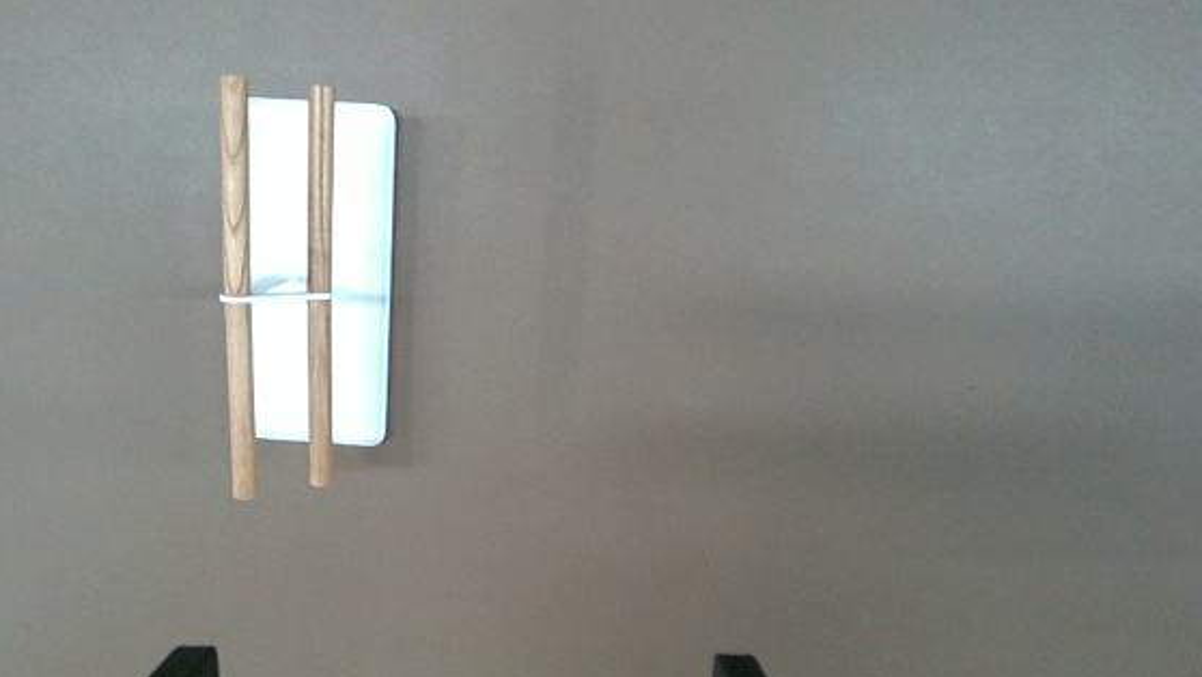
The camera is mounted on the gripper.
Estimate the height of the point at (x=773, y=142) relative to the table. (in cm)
0.0 centimeters.
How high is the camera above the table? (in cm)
59.5 centimeters.
